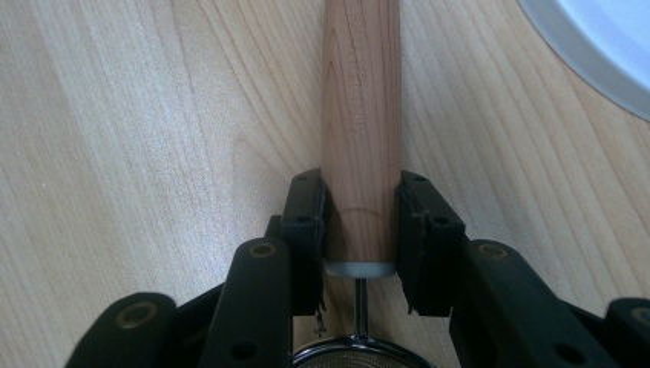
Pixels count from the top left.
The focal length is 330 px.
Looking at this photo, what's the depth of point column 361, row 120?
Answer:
8.6 centimeters
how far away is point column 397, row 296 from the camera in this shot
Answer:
11.3 centimeters
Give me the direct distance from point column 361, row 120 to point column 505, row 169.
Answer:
6.1 centimeters
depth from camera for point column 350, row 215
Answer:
8.8 centimeters
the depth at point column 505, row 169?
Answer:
11.4 centimeters
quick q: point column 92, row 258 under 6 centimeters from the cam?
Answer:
no
